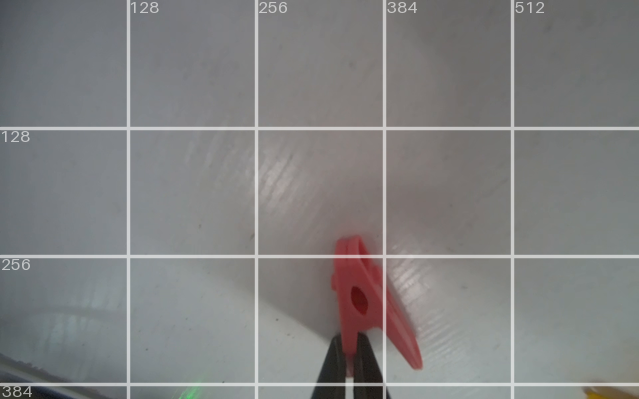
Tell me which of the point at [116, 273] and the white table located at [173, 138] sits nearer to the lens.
The white table located at [173, 138], I think.
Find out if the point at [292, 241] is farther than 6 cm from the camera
Yes.
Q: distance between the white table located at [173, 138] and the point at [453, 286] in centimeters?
Around 10.0 cm, point to point.
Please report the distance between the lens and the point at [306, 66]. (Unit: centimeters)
Roughly 5.3 cm from the viewpoint.
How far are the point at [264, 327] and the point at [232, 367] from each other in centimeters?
Roughly 3.7 cm in a straight line.
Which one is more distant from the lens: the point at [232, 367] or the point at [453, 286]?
I think the point at [232, 367].
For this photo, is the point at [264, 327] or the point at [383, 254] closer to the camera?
the point at [383, 254]
